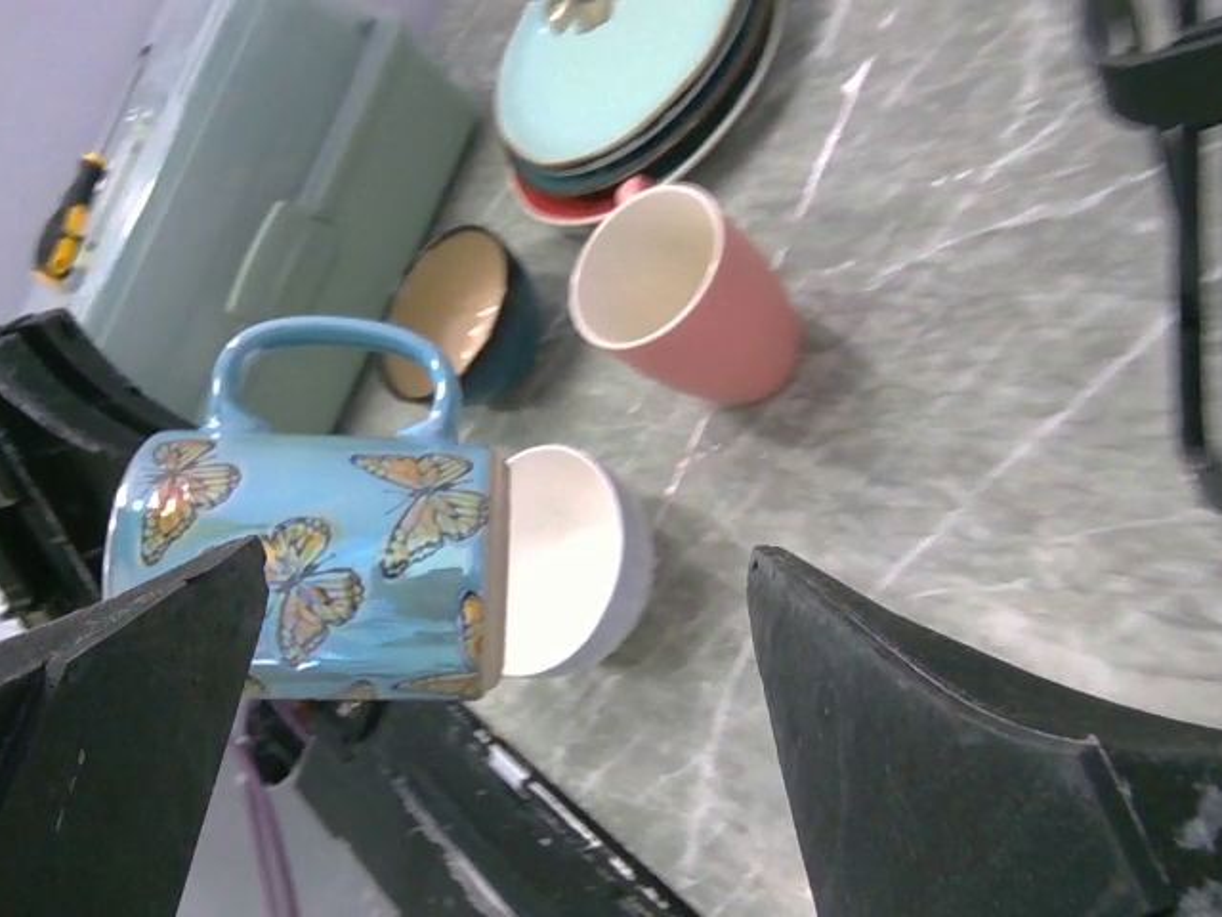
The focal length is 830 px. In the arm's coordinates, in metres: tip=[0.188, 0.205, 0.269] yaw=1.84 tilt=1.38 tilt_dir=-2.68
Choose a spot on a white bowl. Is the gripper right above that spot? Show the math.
White bowl: pixel (577, 526)
Where the gripper would land: (983, 707)
Offset right in the picture ≈ -0.172 m
Offset up in the picture ≈ 0.107 m
Picture right, in the arm's axes = (cos(yaw), sin(yaw)) = (cos(1.84), sin(1.84)) = (-0.266, 0.964)
Picture up, in the arm's axes = (-sin(yaw), cos(yaw)) = (-0.964, -0.266)
Move = offset right × picture right + offset up × picture up = -0.172 × (-0.266, 0.964) + 0.107 × (-0.964, -0.266) = (-0.057, -0.194) m
New position = tip + move = (0.188, 0.205) + (-0.057, -0.194) = (0.131, 0.011) m
Length of the move = √((-0.057)² + (-0.194)²) = 0.202 m
Lined up (within 0.02 m)? 0.202 ≥ 0.02, so no
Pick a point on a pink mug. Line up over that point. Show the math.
Pink mug: pixel (684, 249)
Where the gripper would land: (983, 707)
Offset right in the picture ≈ -0.070 m
Offset up in the picture ≈ 0.215 m
Picture right, in the arm's axes = (cos(yaw), sin(yaw)) = (cos(1.84), sin(1.84)) = (-0.266, 0.964)
Picture up, in the arm's axes = (-sin(yaw), cos(yaw)) = (-0.964, -0.266)
Move = offset right × picture right + offset up × picture up = -0.070 × (-0.266, 0.964) + 0.215 × (-0.964, -0.266) = (-0.189, -0.125) m
New position = tip + move = (0.188, 0.205) + (-0.189, -0.125) = (-0.001, 0.080) m
Length of the move = √((-0.189)² + (-0.125)²) = 0.227 m
Lined up before moving (within 0.02 m)? 0.227 ≥ 0.02, so no
